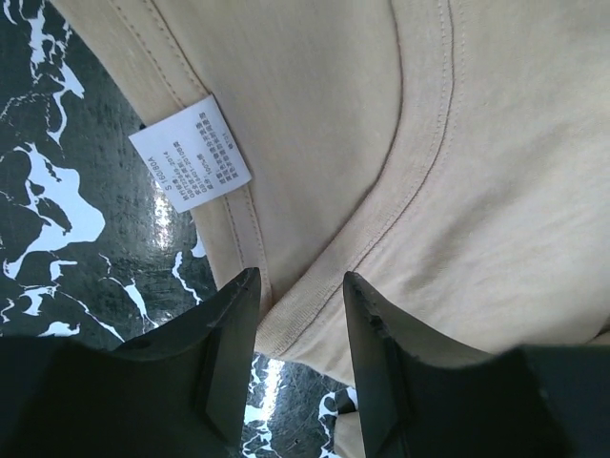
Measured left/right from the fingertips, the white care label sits 3.9 cm to the left.
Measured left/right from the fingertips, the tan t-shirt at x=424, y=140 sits 4.6 cm to the right.
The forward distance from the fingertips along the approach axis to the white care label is 2.2 cm.
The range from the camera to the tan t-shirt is 13.9 cm.
